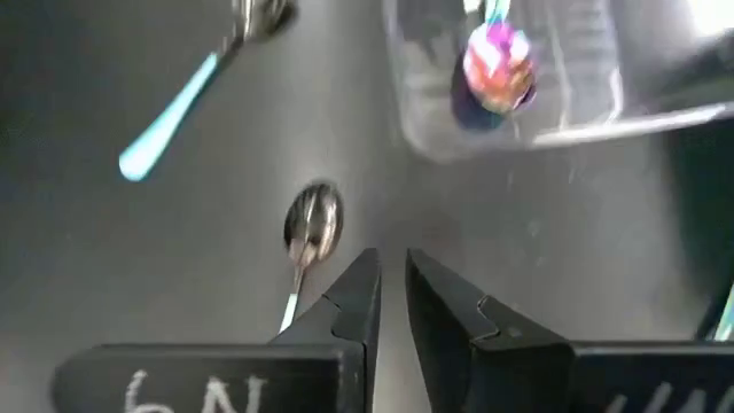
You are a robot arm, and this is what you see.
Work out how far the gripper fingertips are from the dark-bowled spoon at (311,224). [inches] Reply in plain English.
About 5.5 in.
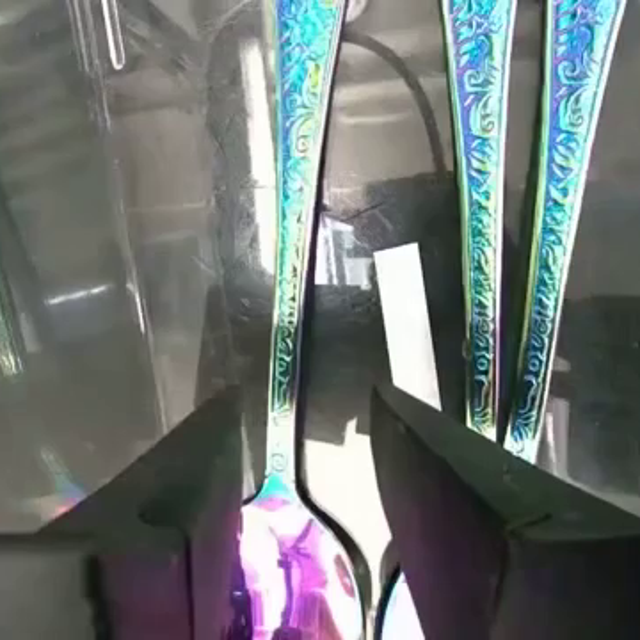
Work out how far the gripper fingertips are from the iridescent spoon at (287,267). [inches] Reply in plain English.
About 1.3 in.
